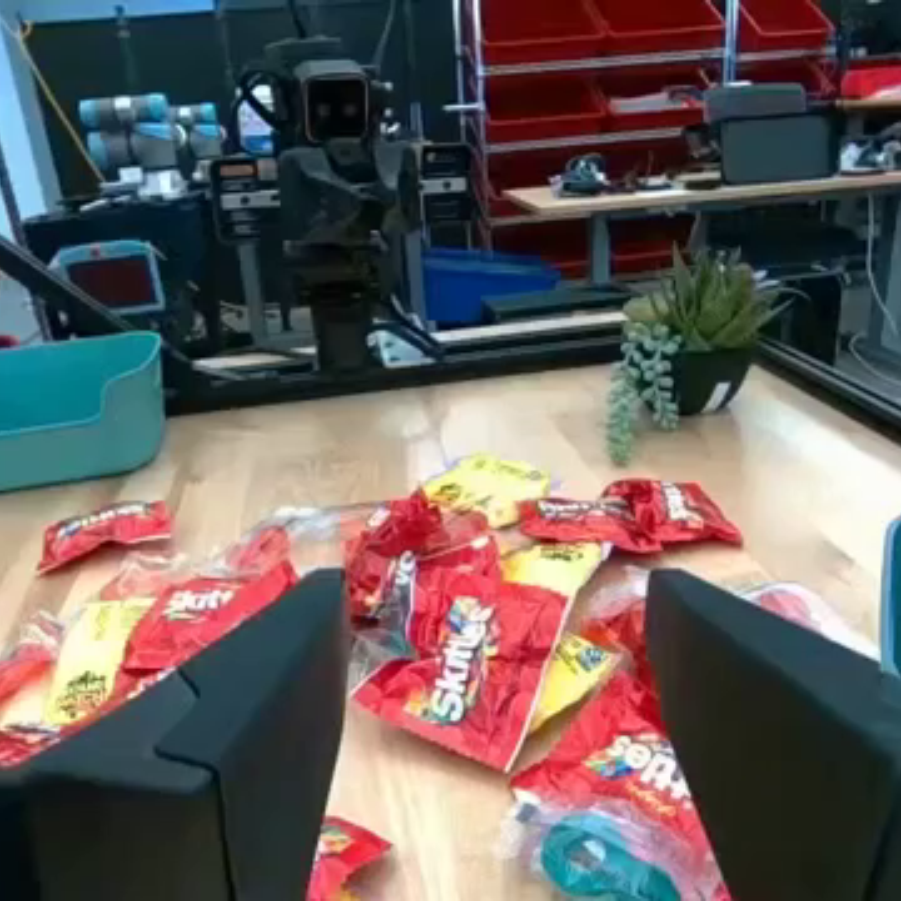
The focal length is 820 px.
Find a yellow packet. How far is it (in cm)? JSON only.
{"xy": [101, 629], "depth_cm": 38.9}
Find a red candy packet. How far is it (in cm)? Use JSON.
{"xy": [128, 524], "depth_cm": 50.9}
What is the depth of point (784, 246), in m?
2.475
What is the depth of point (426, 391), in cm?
74.3
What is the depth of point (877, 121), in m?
2.741
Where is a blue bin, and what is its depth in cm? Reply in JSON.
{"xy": [61, 434], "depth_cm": 58.9}
